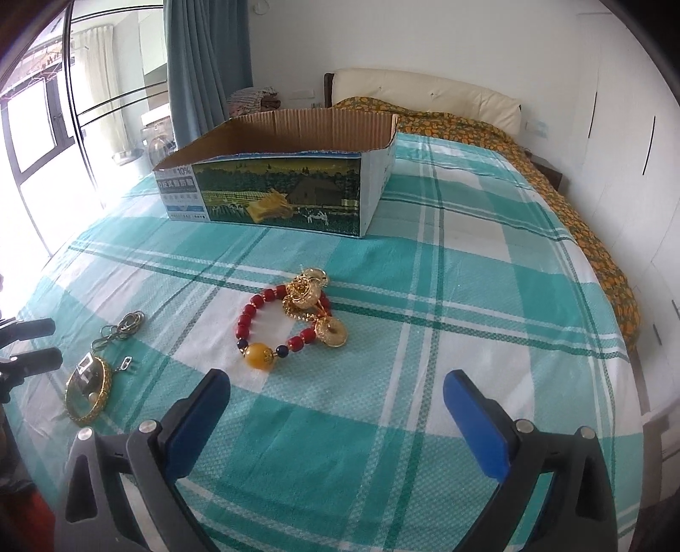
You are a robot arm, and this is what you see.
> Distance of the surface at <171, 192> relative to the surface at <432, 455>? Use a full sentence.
A straight line from the surface at <432, 455> to the surface at <171, 192> would be 372 mm long.
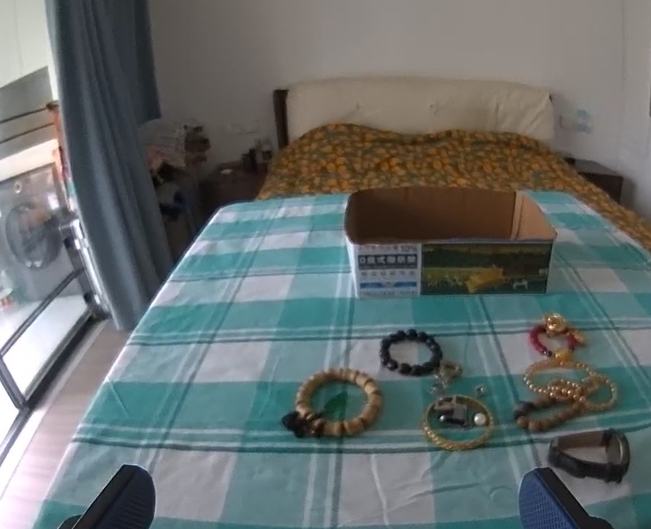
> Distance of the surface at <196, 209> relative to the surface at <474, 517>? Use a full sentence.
A straight line from the surface at <474, 517> to the surface at <196, 209> would be 2614 mm long.
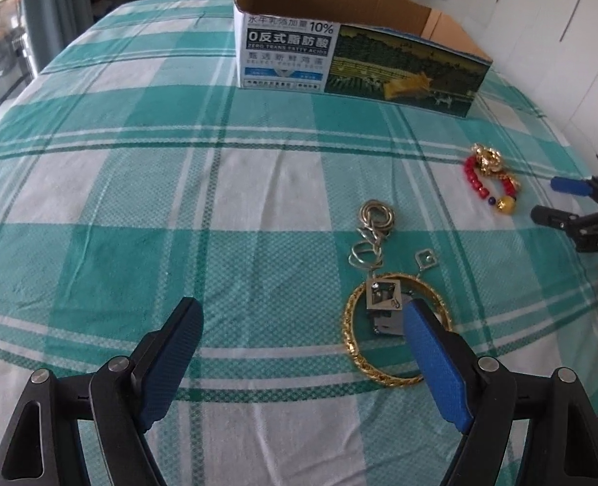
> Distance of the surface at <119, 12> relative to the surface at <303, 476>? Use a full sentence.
A straight line from the surface at <303, 476> to the surface at <119, 12> would be 767 mm long.
